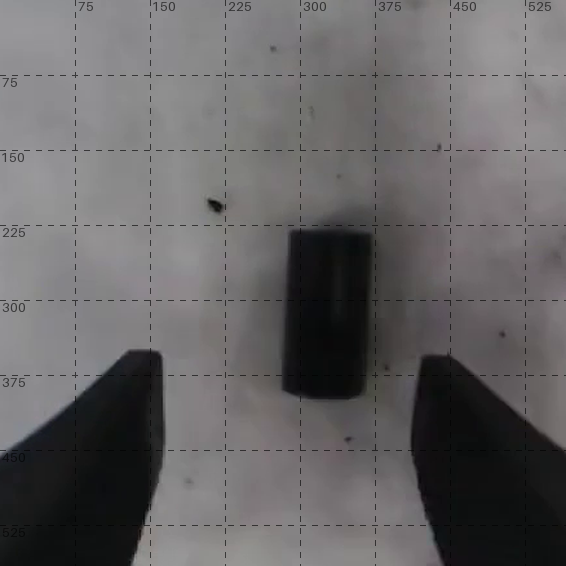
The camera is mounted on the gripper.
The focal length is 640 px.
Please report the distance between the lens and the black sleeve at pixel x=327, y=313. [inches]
5.2
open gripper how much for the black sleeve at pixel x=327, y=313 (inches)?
0.7
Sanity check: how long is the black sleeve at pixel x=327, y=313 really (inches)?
1.4
